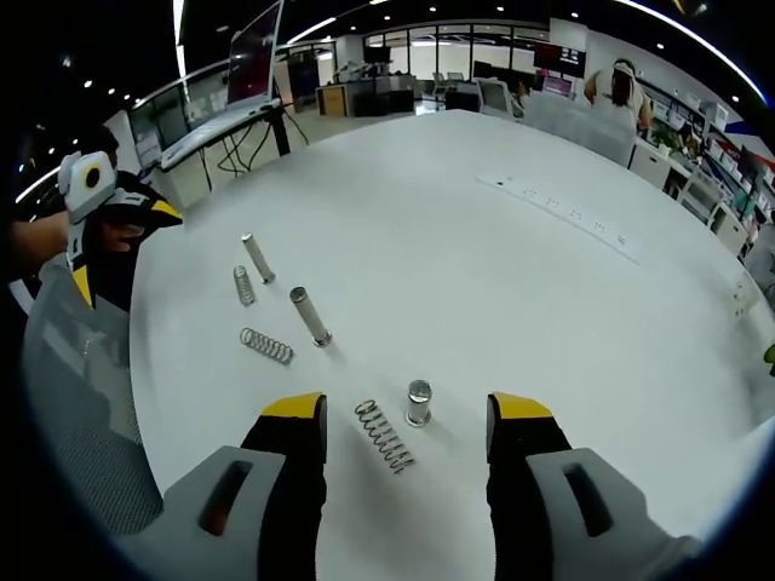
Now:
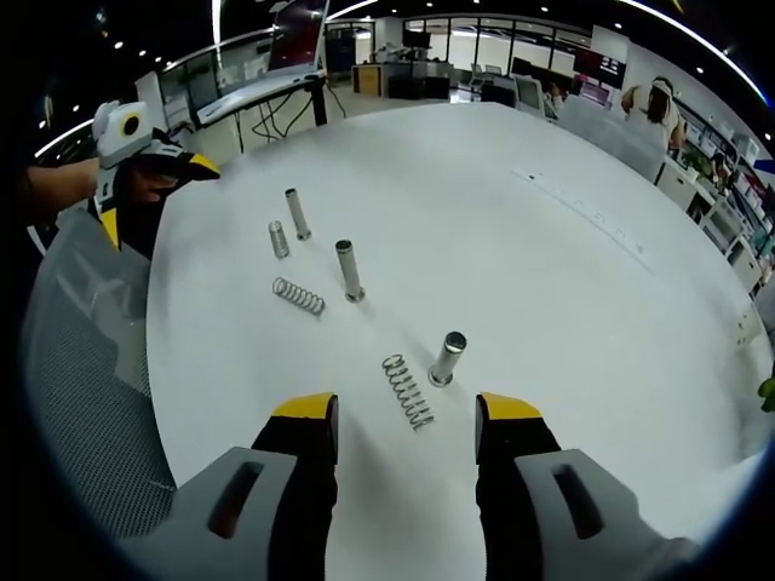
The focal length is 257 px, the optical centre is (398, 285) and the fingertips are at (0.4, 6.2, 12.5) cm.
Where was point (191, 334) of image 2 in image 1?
[173, 388]
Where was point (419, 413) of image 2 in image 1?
[398, 457]
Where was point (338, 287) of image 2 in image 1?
[305, 332]
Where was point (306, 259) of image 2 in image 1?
[272, 305]
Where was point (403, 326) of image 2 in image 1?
[374, 367]
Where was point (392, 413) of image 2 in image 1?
[371, 458]
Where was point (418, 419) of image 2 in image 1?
[398, 463]
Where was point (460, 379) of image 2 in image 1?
[438, 417]
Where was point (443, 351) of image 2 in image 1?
[410, 399]
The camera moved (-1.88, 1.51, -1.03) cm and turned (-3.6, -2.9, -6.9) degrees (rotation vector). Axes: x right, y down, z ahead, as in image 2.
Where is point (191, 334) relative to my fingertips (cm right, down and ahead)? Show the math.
Match in image 1: (173, 388)
Lens distortion: too large to triangulate
Depth by eye ≈ 18.3 cm
Right of the camera ≈ -19.7 cm
Down from the camera ≈ 4.7 cm
From the fingertips = (right, down, depth) − fingertips = (-19.7, 4.7, 18.3) − (0.4, 6.2, 12.5) = (-20.1, -1.5, 5.8) cm
Between the fingers? no
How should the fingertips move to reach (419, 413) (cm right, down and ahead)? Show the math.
Match in image 1: (398, 457)
Lens distortion: too large to triangulate
Depth by eye ≈ 15.3 cm
Right of the camera ≈ 1.4 cm
Down from the camera ≈ 8.4 cm
From the fingertips = (right, down, depth) − fingertips = (1.4, 8.4, 15.3) − (0.4, 6.2, 12.5) = (1.0, 2.2, 2.8) cm
Between the fingers? no
